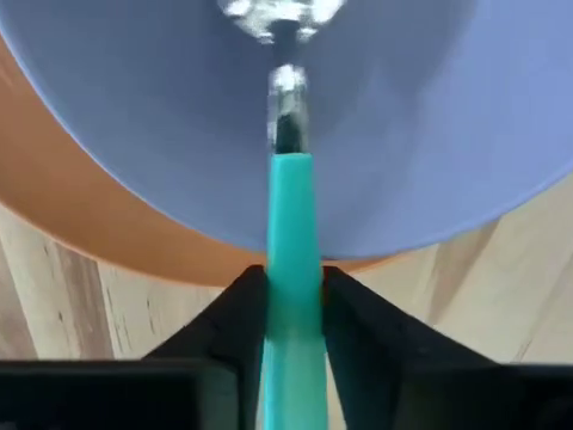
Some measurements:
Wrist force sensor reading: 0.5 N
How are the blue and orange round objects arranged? Stacked, blue on top
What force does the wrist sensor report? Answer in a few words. 0.5 N
what depth is the surface at (100, 232) at 15.6 cm
How much deeper does the surface at (501, 45) sit in the image than the green-handled spoon located at (290, 226)? 2.3 cm
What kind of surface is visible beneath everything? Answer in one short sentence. It is a light wooden surface with visible grain.
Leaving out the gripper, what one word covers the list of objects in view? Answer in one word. Tableware
